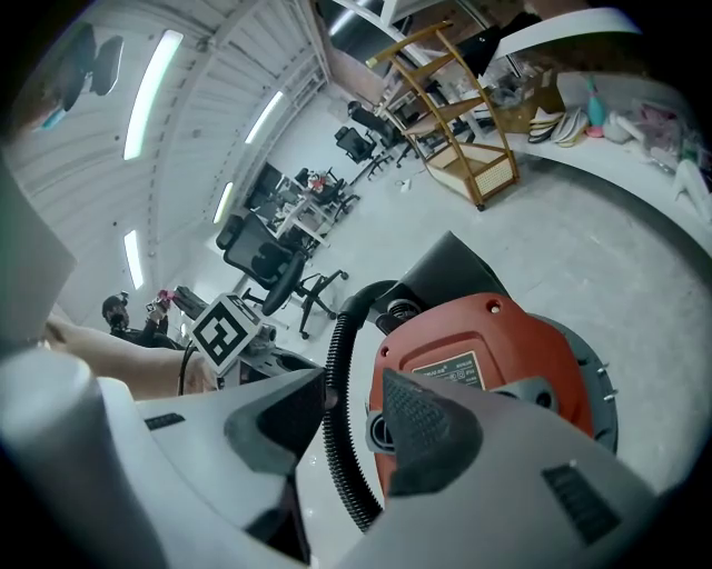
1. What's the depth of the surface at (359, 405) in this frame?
about 65.6 cm
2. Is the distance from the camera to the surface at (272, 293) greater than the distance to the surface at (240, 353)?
yes
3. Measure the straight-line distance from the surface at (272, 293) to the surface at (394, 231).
about 107.0 cm
